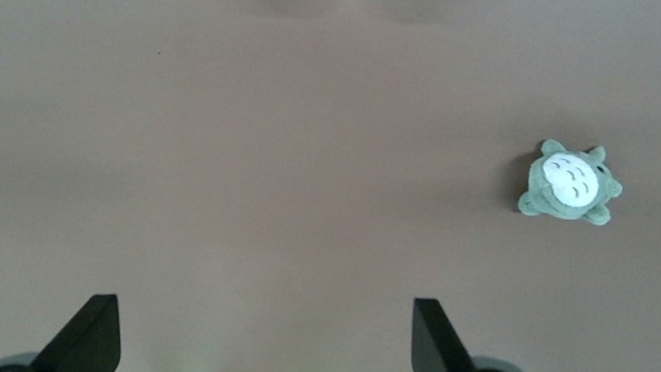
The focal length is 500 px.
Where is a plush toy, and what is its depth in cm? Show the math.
Position in the image: (572, 185)
Edge pixels: (567, 219), (576, 152)
Apparent size = sqrt((576 - 567)^2 + (219 - 152)^2) = 68 px
Real size: about 7.4 cm
Distance from the camera = focal length * real size / apparent size = 500 * 7.4 / 68 = 54.4 cm
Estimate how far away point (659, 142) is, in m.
0.587
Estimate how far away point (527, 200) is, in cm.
58.8
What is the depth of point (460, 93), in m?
0.574
